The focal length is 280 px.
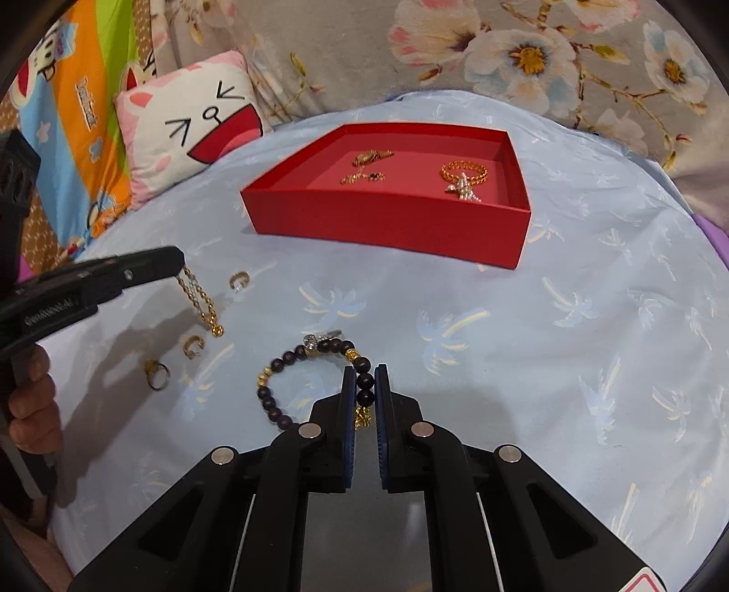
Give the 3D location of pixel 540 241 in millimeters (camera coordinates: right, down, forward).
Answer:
(153, -57, 210)

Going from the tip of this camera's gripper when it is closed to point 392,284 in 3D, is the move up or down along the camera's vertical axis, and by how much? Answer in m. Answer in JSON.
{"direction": "up", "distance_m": 0.052}

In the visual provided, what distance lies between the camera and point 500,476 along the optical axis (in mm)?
54

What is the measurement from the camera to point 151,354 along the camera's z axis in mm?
175

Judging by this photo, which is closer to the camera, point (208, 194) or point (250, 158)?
point (208, 194)

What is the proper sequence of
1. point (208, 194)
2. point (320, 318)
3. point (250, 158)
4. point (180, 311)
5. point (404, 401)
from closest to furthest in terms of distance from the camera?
1. point (404, 401)
2. point (320, 318)
3. point (180, 311)
4. point (208, 194)
5. point (250, 158)

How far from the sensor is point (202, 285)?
221mm

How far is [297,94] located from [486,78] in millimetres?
430

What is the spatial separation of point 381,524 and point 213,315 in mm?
173

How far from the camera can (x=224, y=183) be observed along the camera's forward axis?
0.399m

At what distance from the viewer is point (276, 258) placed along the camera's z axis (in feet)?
0.754

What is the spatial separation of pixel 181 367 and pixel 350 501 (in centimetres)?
14.4

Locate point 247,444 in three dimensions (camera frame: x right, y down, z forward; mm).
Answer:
(-63, 73, 127)

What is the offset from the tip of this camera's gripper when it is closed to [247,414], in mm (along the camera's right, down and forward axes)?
(-68, 24, 10)

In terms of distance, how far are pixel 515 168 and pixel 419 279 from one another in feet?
0.508

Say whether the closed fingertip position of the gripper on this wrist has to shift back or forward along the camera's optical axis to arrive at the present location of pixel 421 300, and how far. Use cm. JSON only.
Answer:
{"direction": "forward", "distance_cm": 5.0}

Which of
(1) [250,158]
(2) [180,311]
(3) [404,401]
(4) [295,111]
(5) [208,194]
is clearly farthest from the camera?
(4) [295,111]

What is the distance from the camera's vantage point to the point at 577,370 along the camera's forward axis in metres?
0.128

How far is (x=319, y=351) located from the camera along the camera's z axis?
15.8 centimetres

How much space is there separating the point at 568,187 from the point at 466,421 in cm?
33.3

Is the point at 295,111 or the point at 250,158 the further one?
the point at 295,111

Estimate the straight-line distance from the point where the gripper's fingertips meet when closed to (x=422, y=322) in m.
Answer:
0.058

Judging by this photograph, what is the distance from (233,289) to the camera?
0.211 metres

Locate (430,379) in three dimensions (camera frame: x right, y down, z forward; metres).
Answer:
(0.034, 0.039, 0.143)

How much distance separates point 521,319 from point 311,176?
29.2cm

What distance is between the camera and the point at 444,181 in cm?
29.3

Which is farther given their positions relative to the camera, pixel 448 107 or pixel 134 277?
pixel 448 107
